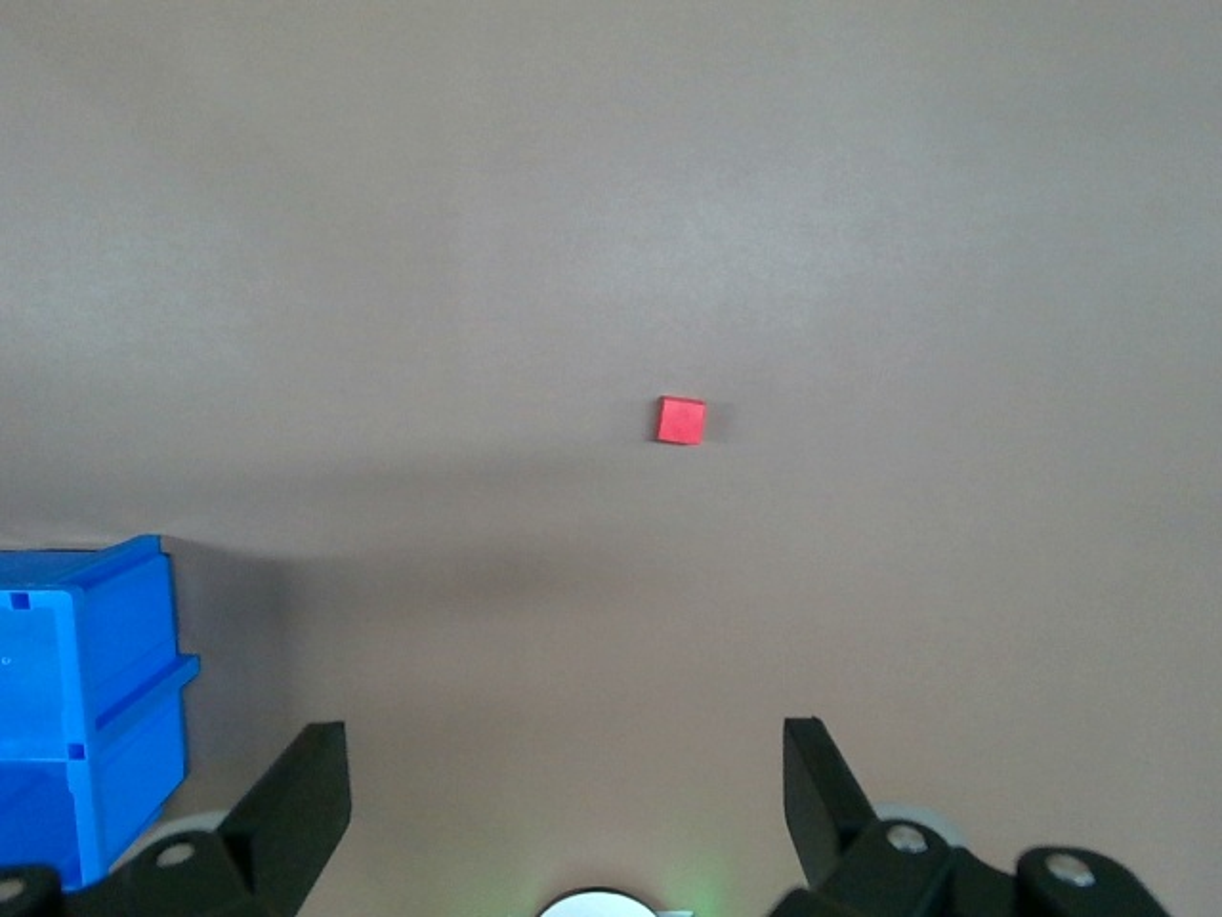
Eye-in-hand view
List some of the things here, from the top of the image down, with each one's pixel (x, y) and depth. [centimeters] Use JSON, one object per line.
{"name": "red cube", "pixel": [680, 421], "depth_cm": 61.9}
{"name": "blue plastic bin", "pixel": [94, 675], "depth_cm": 55.6}

